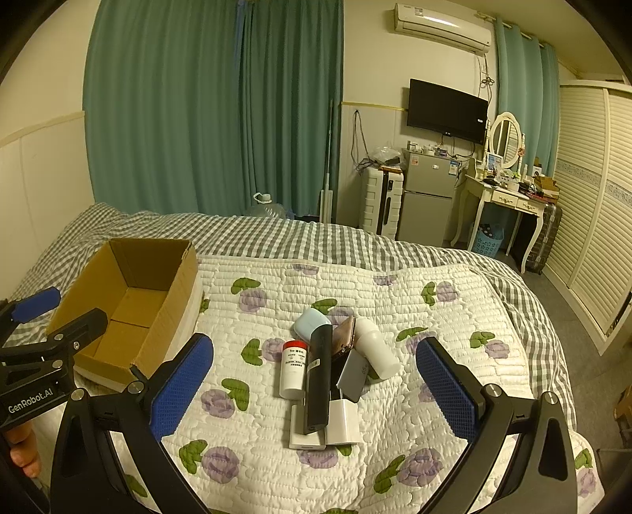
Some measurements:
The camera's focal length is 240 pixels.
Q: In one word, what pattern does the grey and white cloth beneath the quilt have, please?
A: Checkered.
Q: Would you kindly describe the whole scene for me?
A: This is a bedroom seen from above a bed, with dark gripper arms reaching in from the lower part of the view. A pile of small items and an open box rest on the bed. Behind it are curtains, a wall-mounted screen, an air conditioner and some furniture.
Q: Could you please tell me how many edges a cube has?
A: A cube has twelve edges.
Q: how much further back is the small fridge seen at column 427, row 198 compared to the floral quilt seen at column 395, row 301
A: roughly 1271 millimetres
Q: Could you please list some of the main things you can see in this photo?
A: There is a bed, an open cardboard box, a small pile of objects, curtains, a suitcase, a television, a small fridge and a dressing table.
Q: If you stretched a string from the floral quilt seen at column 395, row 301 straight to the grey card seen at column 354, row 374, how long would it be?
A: roughly 160 millimetres
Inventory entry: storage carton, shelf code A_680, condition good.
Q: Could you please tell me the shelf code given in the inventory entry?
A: The shelf code is A_680.
